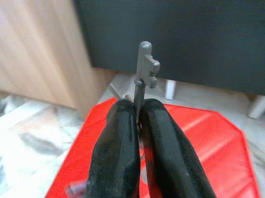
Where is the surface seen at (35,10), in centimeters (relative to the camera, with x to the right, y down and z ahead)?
(-25.9, -23.6, 44.8)

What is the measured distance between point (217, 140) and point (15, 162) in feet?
2.59

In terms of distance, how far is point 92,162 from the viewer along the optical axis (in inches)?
2.44

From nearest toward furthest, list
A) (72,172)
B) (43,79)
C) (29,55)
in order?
1. (72,172)
2. (29,55)
3. (43,79)

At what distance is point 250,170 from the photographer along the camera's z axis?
20.8 centimetres

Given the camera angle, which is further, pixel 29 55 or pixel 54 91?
pixel 54 91

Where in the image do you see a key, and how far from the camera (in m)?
[143,68], 0.080 m

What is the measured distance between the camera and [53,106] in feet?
2.92

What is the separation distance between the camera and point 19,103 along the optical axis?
927 millimetres

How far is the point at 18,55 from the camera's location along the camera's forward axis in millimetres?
602

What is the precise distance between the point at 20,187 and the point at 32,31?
564mm

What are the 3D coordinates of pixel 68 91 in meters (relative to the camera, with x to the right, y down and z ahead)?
(-0.250, -0.027, 0.660)

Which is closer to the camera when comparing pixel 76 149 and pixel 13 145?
pixel 76 149

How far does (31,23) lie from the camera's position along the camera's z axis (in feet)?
1.54

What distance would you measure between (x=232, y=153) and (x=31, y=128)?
857 millimetres

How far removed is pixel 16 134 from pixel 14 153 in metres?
0.10

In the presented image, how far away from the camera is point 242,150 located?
22.5 centimetres

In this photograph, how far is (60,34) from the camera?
543 mm
